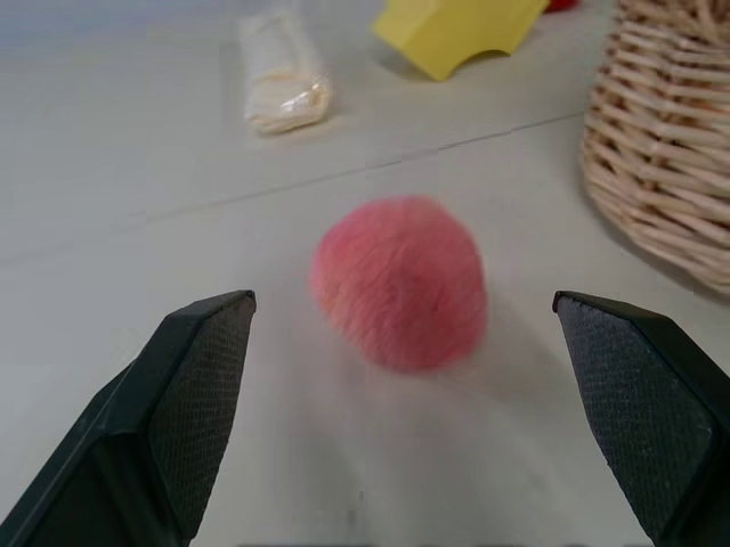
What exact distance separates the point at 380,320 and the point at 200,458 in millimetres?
88

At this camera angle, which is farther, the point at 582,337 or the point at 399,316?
the point at 399,316

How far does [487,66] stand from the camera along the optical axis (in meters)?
0.349

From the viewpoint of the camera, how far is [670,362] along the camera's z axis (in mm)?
66

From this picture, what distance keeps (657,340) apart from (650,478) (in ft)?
0.071

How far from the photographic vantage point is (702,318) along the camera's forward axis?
175mm

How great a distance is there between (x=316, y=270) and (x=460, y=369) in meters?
0.065

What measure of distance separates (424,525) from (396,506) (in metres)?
0.010

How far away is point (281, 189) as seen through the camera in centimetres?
26.8

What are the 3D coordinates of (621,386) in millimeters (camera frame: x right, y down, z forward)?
(44, 20, 78)

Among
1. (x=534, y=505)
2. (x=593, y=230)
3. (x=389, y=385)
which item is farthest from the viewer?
(x=593, y=230)

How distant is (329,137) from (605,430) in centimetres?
26.2

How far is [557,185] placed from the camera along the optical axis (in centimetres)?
24.1

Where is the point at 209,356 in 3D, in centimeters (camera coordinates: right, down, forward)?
(-2.7, 1.4, 7.7)

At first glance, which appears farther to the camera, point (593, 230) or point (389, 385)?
point (593, 230)

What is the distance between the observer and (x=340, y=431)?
0.157m

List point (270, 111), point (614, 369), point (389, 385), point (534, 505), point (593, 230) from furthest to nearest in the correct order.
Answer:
1. point (270, 111)
2. point (593, 230)
3. point (389, 385)
4. point (534, 505)
5. point (614, 369)

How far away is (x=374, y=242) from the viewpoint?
0.492 feet

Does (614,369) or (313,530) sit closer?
(614,369)

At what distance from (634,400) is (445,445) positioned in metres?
0.084

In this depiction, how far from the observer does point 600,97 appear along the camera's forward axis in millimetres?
207

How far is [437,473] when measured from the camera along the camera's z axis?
0.464 feet

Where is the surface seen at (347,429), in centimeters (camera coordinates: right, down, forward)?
(-0.6, 5.4, 15.7)
